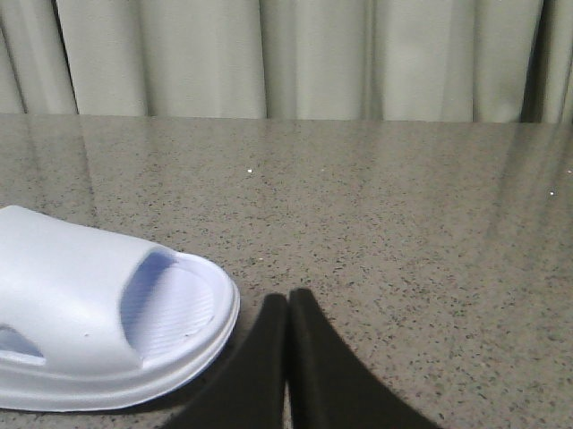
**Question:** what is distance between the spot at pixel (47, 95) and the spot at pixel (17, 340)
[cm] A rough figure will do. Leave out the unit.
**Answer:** 52

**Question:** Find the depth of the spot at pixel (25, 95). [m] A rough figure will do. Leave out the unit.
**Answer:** 0.61

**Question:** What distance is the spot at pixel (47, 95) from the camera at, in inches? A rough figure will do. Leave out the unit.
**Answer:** 24

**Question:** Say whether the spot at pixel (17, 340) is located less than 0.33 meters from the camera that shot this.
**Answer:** Yes

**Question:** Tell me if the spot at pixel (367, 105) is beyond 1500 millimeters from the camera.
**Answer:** No

